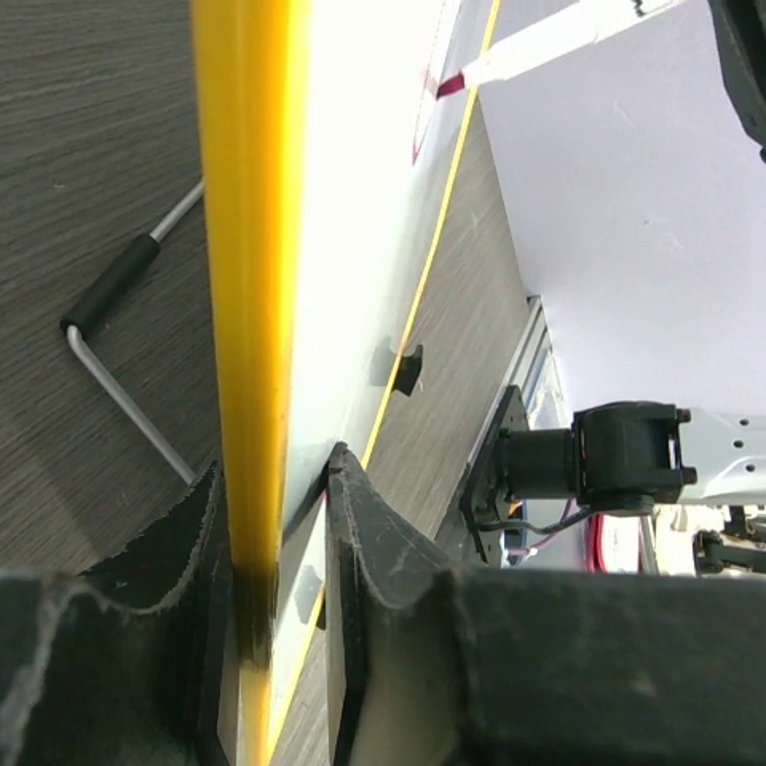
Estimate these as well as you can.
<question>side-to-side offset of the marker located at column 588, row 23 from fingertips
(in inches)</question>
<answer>Taken left-right from the claw, the marker located at column 588, row 23 is located 2.7in to the right.</answer>
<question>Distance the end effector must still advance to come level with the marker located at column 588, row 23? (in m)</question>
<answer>In the pointing direction, the distance still to close between the jaws and the marker located at column 588, row 23 is 0.068m.</answer>
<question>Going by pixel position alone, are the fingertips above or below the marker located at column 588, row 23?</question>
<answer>In the photo, the fingertips are below the marker located at column 588, row 23.</answer>
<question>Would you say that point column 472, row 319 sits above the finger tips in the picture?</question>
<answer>Yes.</answer>
